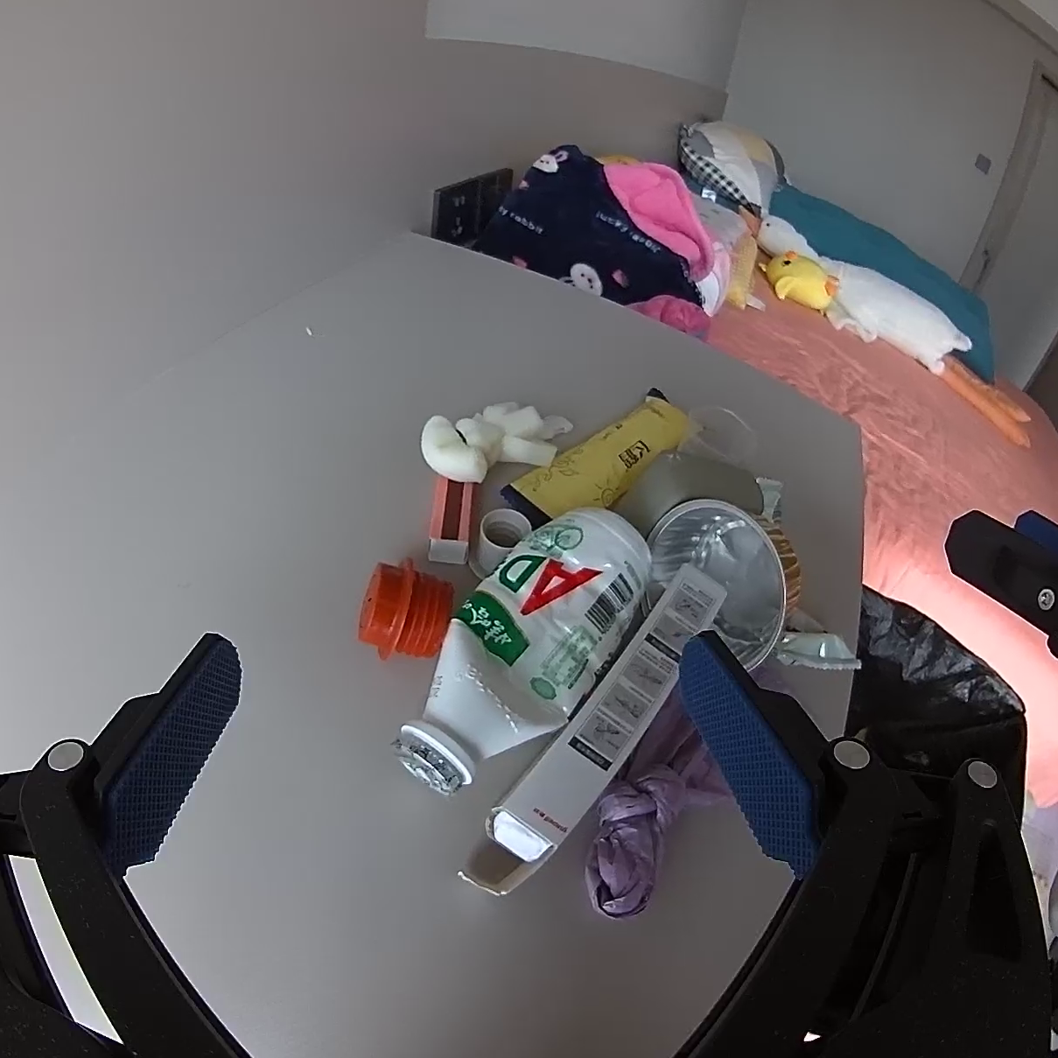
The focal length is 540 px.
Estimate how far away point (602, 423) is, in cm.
34.8
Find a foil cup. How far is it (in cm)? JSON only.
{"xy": [724, 575], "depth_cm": 22.8}
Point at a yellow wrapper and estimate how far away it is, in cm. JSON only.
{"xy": [610, 457], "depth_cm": 30.1}
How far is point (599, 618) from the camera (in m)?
0.220
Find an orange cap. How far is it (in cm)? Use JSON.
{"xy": [404, 608], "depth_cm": 20.5}
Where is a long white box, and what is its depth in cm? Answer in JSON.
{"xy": [600, 722], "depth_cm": 19.2}
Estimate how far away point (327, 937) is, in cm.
15.1
